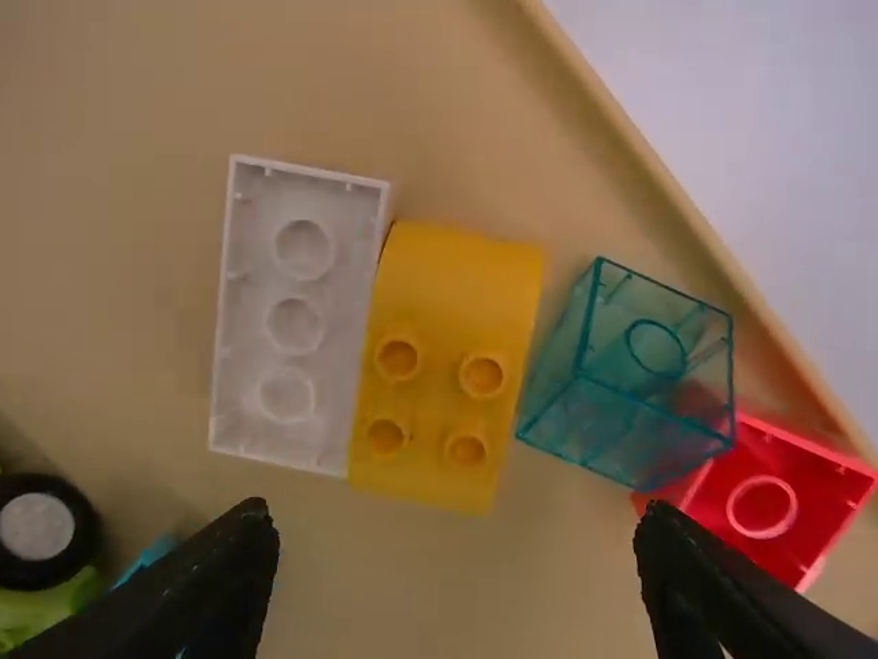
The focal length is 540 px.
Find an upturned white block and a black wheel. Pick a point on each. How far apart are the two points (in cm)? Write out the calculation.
Upturned white block: at (297, 316), depth ≈ 11.1 cm
Black wheel: at (40, 533), depth ≈ 12.6 cm
Difference in the image plane ≈ 8.3 cm
Depth difference = 12.6 - 11.1 = 1.5 cm
Total distance = √(difference in the image plane² + depth difference²) = √(8.3² + 1.5²) = 8.4 cm
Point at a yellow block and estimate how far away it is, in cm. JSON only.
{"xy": [443, 370], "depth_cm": 10.2}
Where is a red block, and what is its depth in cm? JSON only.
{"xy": [771, 501], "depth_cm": 10.6}
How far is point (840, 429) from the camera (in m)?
0.113
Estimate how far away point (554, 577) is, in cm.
13.7
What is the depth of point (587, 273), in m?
0.114
